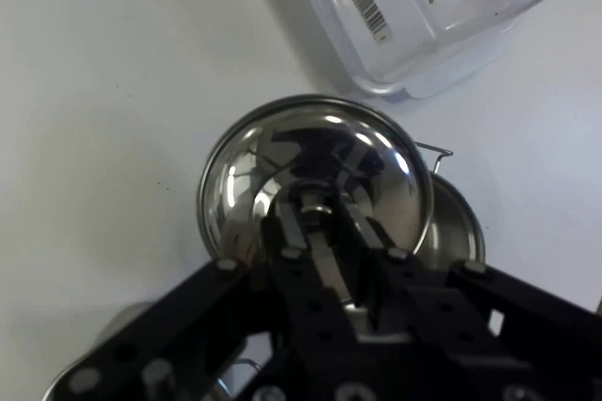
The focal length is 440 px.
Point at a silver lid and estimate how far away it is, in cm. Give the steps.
Location: (313, 137)
Edge pixels: (200, 184), (426, 168)
Size in pixels = √((426 − 200)² + (184 − 168)²) = 227 px
True size ≈ 9.5 cm
Depth = focal length × true size ÷ size in pixels = 440 × 9.5 ÷ 227 = 18.4 cm
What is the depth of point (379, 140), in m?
0.183
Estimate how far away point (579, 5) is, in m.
0.251
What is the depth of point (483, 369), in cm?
7.9
